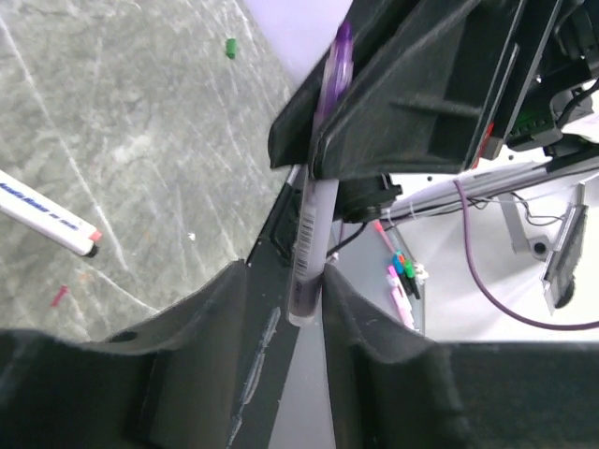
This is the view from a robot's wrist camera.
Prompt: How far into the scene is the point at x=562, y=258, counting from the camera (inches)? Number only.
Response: 23.2

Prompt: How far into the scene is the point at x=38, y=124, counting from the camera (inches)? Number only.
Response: 10.9

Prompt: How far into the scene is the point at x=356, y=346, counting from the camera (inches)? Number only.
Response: 2.6

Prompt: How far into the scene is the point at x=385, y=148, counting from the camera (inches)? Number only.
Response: 4.7

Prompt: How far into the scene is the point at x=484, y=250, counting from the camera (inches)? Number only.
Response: 39.1

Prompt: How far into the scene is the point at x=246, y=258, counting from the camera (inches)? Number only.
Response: 17.0

